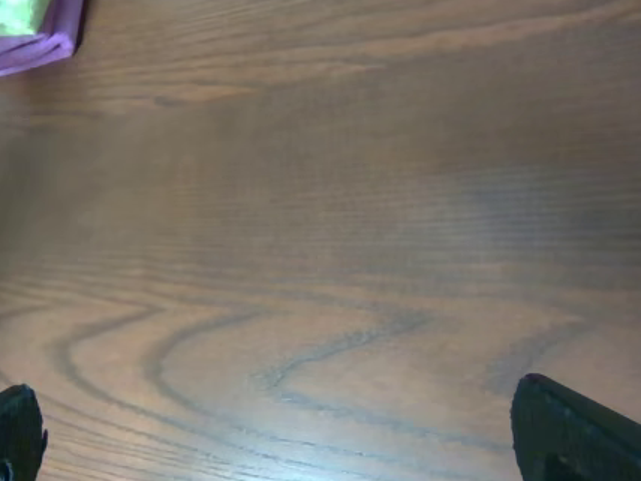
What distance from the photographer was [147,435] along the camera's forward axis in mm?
330

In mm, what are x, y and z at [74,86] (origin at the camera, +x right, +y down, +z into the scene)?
(-252, -158, 470)

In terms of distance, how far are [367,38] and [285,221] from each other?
0.489 ft

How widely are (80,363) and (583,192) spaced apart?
0.367 meters

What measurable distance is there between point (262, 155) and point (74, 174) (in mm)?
199

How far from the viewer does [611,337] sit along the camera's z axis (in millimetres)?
260

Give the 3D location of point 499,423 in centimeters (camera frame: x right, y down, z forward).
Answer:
(9.2, 9.6, 26.5)

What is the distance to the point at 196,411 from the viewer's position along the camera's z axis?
32.3 centimetres

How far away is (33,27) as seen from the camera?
44.2cm

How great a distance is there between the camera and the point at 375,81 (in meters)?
0.350

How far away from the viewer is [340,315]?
1.015 feet

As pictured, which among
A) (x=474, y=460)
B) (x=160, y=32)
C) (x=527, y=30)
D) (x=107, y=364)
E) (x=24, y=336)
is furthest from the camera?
(x=160, y=32)

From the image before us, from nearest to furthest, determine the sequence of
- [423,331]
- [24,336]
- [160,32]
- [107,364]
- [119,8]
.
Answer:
[423,331] < [107,364] < [24,336] < [160,32] < [119,8]

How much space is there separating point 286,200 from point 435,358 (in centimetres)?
14.5

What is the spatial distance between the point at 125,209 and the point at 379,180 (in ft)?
0.710

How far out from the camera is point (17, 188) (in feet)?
1.496

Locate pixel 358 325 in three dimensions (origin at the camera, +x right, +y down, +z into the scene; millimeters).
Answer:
(22, 52, 304)

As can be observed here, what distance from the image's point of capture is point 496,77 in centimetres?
32.1

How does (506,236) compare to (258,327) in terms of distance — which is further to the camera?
(258,327)

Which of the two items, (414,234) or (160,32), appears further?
(160,32)

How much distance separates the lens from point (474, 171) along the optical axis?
0.308 metres

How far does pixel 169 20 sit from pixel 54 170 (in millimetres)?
181
